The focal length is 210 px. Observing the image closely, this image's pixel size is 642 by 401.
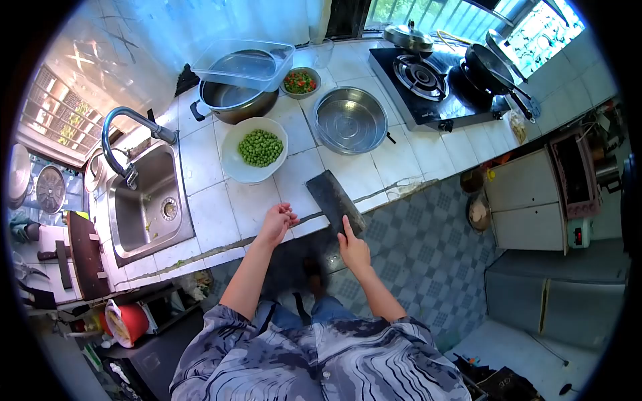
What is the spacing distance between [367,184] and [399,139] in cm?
19.7

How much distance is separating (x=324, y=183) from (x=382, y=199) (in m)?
0.181

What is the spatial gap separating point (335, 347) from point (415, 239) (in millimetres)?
1230

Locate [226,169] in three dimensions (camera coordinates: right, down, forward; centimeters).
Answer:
(-27.2, -10.4, 52.0)

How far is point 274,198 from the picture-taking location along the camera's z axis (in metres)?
0.594

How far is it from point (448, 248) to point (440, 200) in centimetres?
38.6

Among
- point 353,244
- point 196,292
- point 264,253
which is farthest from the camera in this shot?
point 196,292

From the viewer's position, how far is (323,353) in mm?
293

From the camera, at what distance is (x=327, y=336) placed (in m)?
0.341

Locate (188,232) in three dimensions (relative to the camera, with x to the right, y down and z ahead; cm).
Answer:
(-43.6, 8.3, 55.1)

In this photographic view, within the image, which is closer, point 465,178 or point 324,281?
point 324,281

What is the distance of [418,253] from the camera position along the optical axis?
1360mm

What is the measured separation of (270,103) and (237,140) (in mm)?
148

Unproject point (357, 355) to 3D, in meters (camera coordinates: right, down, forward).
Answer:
(0.053, 0.242, 0.266)

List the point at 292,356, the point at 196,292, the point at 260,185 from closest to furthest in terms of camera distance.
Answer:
the point at 292,356
the point at 260,185
the point at 196,292

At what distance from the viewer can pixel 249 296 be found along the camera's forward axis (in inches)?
14.77

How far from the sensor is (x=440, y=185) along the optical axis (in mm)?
1480

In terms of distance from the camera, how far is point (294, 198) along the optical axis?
0.593 meters

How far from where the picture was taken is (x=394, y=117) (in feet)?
2.096

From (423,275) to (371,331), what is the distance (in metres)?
1.232

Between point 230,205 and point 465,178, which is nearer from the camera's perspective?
point 230,205

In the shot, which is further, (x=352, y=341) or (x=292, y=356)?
(x=352, y=341)

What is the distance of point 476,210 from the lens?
1359 millimetres
